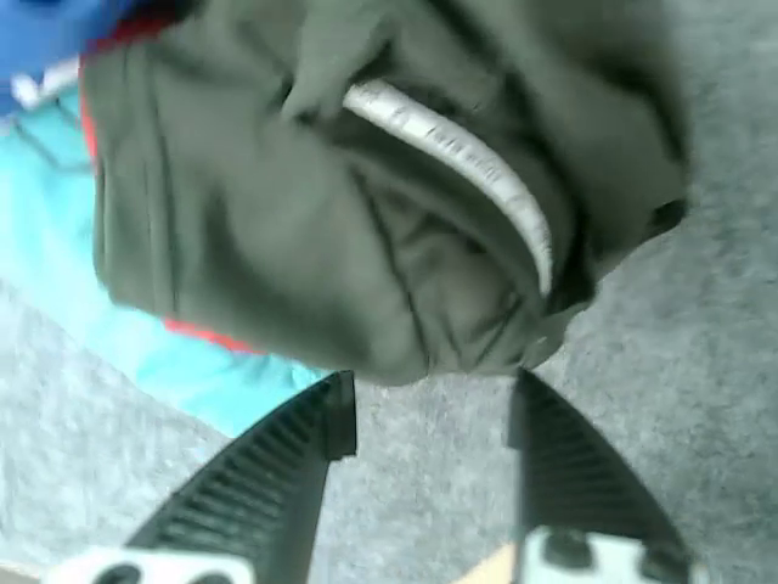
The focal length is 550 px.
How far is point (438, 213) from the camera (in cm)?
16.1
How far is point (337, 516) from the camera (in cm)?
26.1
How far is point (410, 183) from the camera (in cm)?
16.0
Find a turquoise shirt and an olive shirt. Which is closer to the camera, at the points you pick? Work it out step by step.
Turquoise shirt: at (73, 269), depth: about 21.1 cm
Olive shirt: at (317, 219), depth: about 16.7 cm
Compare the depths: 16.7 < 21.1
Closer: olive shirt
